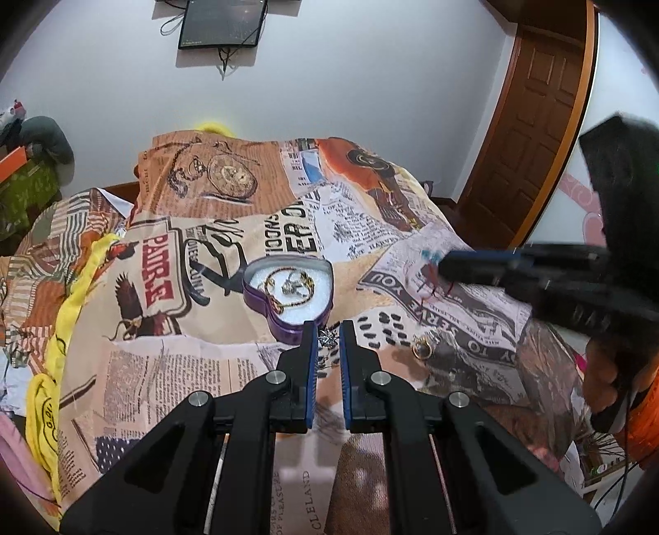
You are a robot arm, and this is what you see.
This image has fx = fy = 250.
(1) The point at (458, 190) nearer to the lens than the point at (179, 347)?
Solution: No.
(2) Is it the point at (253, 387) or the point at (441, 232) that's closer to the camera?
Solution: The point at (253, 387).
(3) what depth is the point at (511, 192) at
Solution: 1.55 m.
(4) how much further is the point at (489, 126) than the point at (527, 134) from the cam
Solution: 0.31 m.
